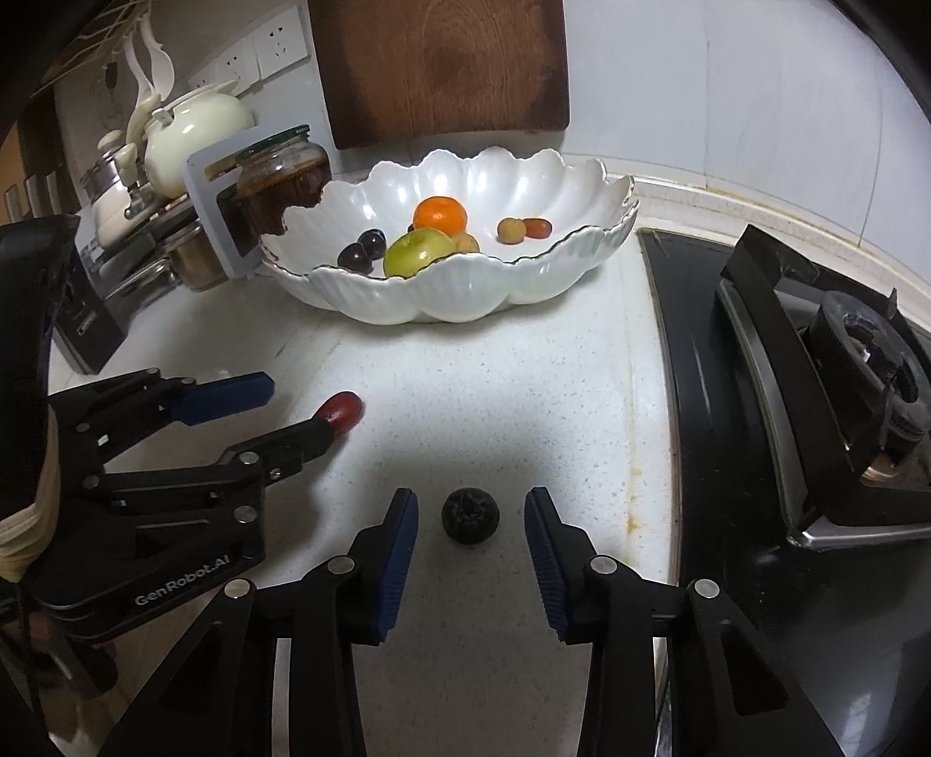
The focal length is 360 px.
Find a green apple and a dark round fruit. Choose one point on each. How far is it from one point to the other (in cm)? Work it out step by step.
Green apple: at (418, 248), depth ~ 20.1 cm
Dark round fruit: at (470, 510), depth ~ 13.2 cm
Offset across the image ~ 13.7 cm
Depth offset = 20.1 - 13.2 = 6.9 cm
Straight-line distance = sqrt(offset across the image**2 + depth offset**2) = sqrt(13.7**2 + 6.9**2) = 15.3 cm
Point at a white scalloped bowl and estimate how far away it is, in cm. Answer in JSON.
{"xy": [589, 208], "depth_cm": 25.9}
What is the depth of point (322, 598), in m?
0.063
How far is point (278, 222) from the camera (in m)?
0.287
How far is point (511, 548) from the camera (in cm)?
13.3
